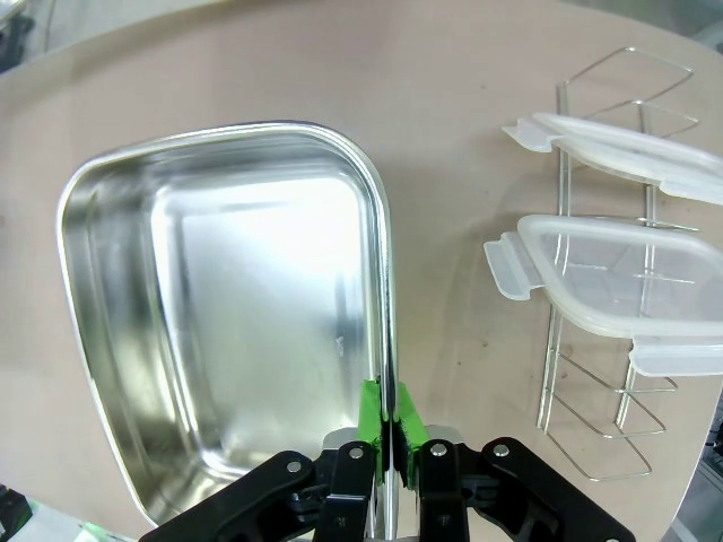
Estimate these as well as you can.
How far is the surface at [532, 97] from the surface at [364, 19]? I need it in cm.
15.3 centimetres

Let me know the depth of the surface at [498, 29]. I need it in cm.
28.5 centimetres

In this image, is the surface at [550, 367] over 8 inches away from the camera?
Yep

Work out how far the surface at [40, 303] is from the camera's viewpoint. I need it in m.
0.356 metres

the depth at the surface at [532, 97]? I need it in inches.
11.5 inches

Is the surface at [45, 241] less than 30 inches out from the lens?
Yep

